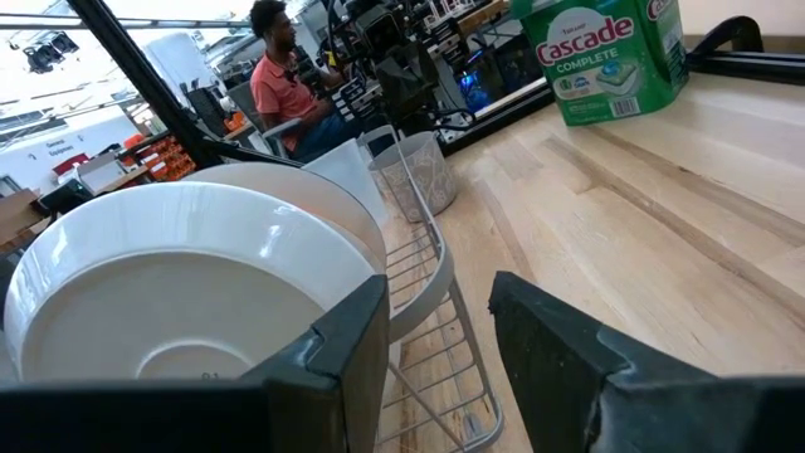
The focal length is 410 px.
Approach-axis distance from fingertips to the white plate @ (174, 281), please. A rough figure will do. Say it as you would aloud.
four centimetres
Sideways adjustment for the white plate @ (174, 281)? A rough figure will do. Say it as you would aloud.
left by ten centimetres
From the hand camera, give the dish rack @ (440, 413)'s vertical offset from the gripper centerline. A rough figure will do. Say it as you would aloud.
down by sixteen centimetres
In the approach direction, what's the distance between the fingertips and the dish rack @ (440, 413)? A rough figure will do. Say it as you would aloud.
twelve centimetres
